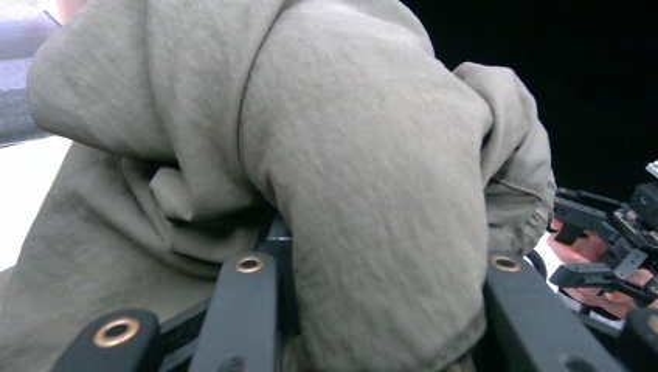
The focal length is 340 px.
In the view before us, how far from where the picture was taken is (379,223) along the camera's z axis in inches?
2.46

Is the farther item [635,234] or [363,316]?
[635,234]

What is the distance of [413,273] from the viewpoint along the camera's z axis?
6.0cm

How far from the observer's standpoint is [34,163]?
1.235ft

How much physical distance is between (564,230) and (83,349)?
1.341ft

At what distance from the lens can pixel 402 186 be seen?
0.06 meters

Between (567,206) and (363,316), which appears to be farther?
(567,206)

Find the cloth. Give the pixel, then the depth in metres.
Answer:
(349,155), 0.066 metres

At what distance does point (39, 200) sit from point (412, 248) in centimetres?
41.5

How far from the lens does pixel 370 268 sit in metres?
0.06

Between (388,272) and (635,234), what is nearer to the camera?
(388,272)

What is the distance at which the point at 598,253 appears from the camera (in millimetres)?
335

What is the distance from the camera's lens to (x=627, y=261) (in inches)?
11.13

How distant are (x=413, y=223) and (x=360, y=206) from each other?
1.0 cm

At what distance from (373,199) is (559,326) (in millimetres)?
37

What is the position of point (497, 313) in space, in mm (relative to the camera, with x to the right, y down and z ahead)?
(30, 23, 61)

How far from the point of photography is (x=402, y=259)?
0.200 ft

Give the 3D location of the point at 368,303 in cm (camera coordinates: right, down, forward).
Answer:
(0.7, 2.2, 6.2)
